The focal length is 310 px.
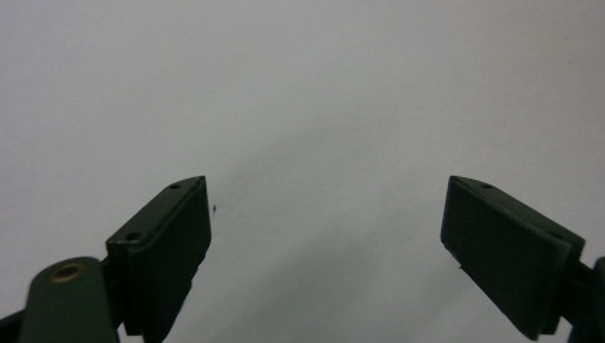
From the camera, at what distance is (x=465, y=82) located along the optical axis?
0.176m

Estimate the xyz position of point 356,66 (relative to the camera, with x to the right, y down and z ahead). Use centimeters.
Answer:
(3.3, -6.6, 19.3)

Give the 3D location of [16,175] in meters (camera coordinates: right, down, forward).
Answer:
(-0.170, 0.002, 0.183)

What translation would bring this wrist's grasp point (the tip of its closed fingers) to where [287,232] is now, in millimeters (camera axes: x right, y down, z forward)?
(-17, 22, 36)

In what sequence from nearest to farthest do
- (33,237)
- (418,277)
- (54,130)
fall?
(418,277), (33,237), (54,130)

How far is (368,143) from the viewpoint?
0.545ft

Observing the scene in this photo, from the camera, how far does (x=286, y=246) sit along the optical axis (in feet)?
0.482

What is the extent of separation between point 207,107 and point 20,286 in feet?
0.426

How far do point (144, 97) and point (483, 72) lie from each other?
0.687 feet

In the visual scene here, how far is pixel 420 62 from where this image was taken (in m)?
0.188

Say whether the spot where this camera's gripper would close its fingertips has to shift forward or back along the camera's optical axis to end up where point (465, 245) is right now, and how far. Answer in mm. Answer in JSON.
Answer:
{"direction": "back", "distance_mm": 20}

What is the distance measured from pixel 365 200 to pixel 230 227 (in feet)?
0.224

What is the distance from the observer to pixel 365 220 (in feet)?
0.486

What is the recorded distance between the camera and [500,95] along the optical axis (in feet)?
0.556

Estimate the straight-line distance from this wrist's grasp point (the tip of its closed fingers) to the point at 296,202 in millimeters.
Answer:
46

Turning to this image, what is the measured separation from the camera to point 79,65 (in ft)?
0.741

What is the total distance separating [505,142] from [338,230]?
9.7 centimetres

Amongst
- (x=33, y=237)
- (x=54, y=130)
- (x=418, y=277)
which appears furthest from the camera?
(x=54, y=130)

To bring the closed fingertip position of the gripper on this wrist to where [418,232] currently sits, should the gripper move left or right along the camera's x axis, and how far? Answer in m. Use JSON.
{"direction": "right", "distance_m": 0.044}

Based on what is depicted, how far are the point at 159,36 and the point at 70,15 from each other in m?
0.098

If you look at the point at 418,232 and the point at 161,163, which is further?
the point at 161,163

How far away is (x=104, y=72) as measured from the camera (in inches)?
8.60

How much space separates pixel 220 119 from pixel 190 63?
57 millimetres

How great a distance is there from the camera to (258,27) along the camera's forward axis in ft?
0.728

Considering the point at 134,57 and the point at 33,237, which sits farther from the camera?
the point at 134,57

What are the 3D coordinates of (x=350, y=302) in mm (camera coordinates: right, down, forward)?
(21, 56, 134)

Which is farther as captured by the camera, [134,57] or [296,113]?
[134,57]
